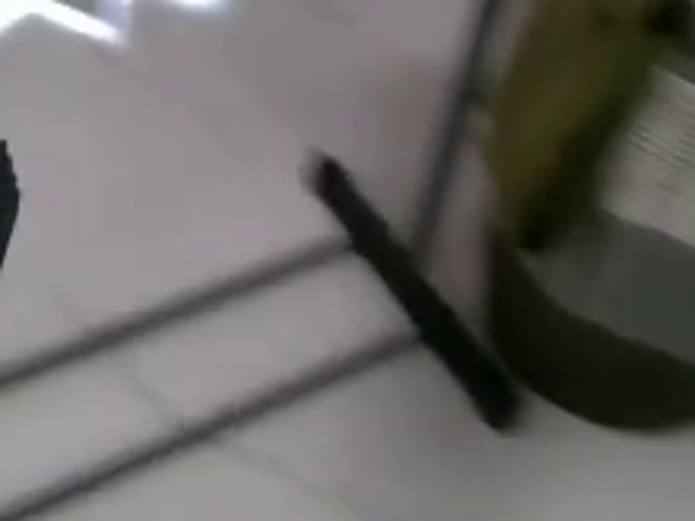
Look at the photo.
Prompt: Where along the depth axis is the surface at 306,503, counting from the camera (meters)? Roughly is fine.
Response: That's 1.03 m.

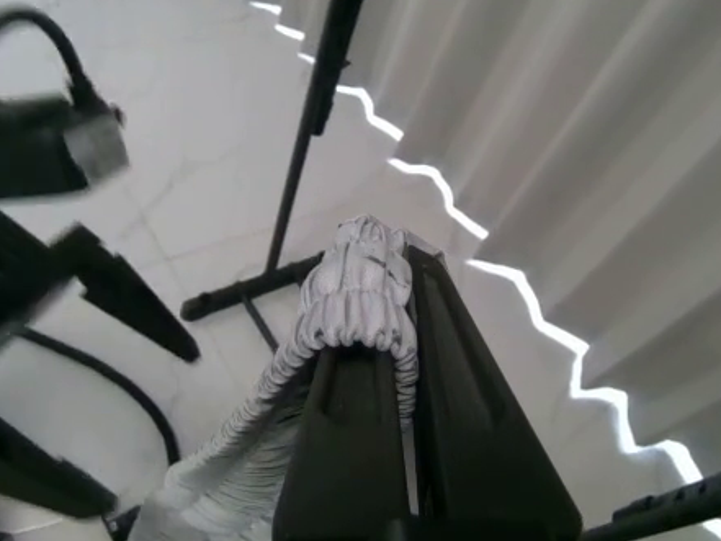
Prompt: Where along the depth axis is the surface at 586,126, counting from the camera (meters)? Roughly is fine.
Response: That's 1.16 m.

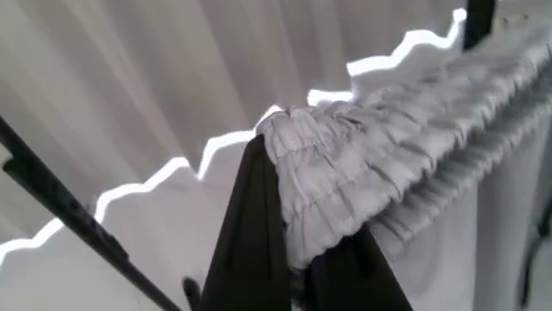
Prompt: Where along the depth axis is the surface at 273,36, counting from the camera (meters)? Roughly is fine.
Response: That's 1.31 m.

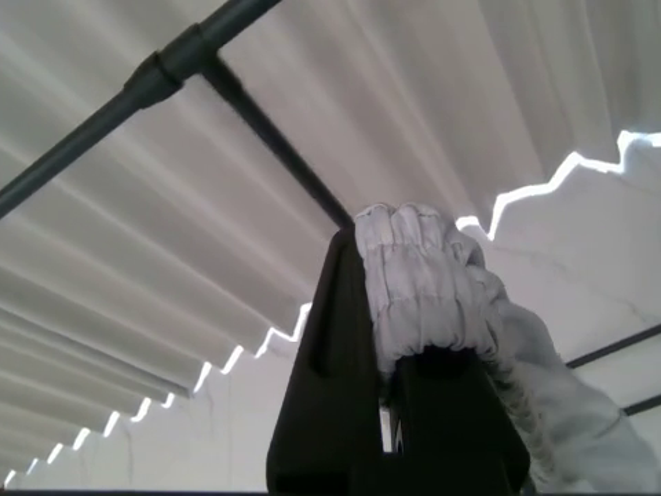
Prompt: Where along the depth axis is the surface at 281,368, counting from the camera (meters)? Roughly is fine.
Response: That's 1.64 m.

